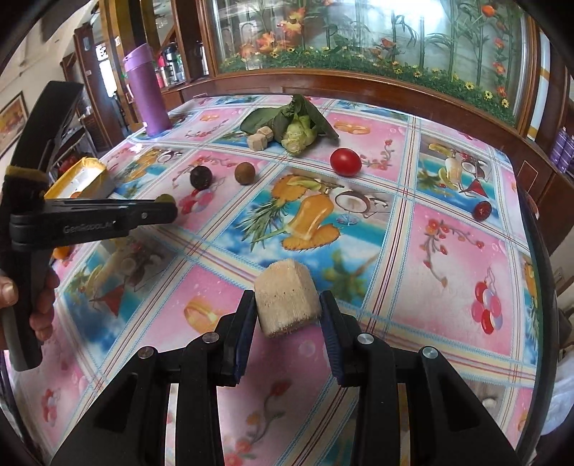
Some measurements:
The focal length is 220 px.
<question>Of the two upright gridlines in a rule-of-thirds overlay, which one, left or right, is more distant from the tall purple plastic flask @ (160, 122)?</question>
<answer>right</answer>
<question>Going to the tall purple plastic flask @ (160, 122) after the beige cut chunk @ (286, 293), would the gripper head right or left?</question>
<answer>left</answer>
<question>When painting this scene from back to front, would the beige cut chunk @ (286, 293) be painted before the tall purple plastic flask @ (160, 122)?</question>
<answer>no</answer>
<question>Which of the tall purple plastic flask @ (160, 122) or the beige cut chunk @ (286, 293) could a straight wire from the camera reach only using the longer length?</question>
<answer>the tall purple plastic flask</answer>
